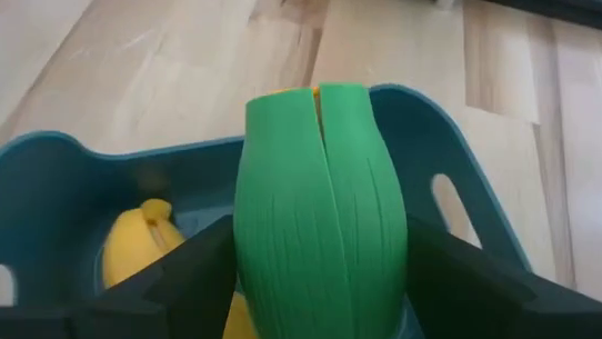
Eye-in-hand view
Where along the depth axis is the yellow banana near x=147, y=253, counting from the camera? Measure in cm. 12 cm.
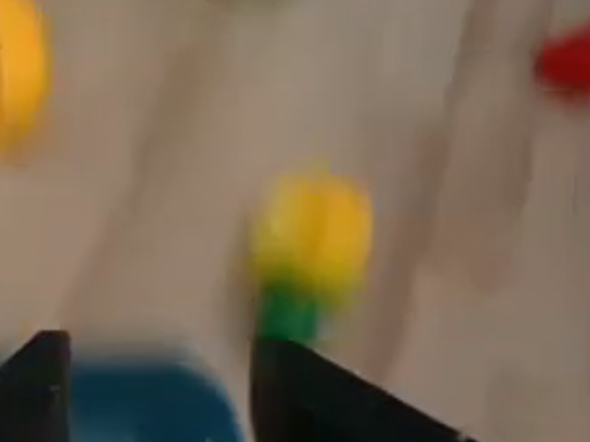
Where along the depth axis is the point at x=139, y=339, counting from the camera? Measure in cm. 34 cm.
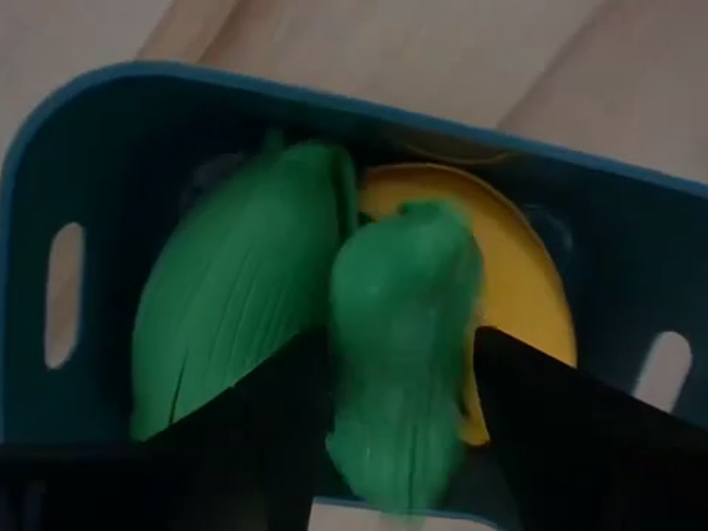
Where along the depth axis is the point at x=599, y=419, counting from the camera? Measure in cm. 6 cm.
